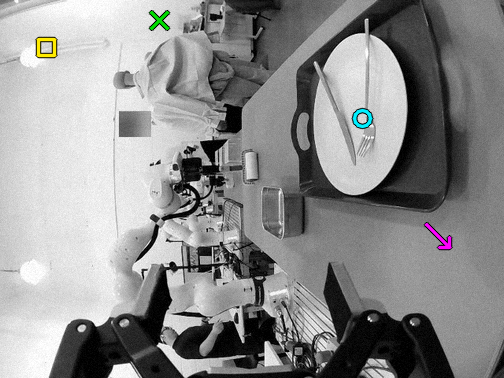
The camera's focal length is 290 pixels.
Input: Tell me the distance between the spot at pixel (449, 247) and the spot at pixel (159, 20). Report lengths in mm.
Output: 4314
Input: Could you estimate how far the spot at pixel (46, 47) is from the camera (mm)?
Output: 2937
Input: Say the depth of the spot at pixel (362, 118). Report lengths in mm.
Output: 414
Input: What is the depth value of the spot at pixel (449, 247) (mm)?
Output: 269
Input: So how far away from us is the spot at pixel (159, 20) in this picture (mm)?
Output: 3387
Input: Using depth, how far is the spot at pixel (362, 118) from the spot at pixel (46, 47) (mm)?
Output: 4494
